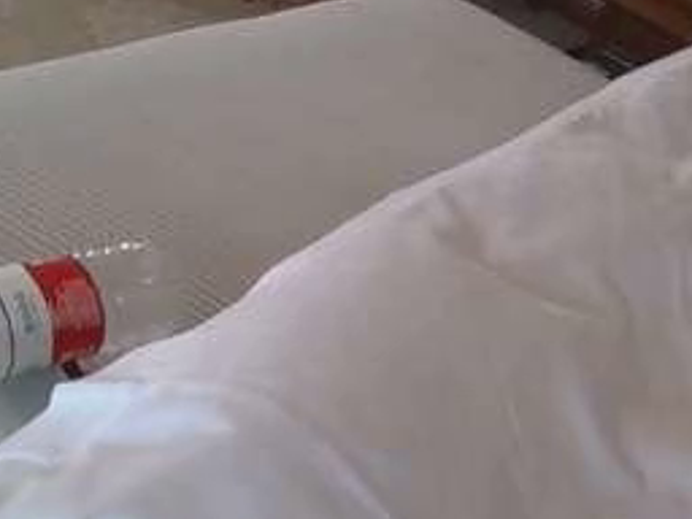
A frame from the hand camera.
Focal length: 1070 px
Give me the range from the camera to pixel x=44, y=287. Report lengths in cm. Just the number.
63.3
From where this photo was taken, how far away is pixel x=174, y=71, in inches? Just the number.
43.4
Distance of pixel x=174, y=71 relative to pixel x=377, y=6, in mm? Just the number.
482
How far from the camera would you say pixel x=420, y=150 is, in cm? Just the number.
114.4
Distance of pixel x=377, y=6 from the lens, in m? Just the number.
1.507
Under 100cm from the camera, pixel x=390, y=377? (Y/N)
Y
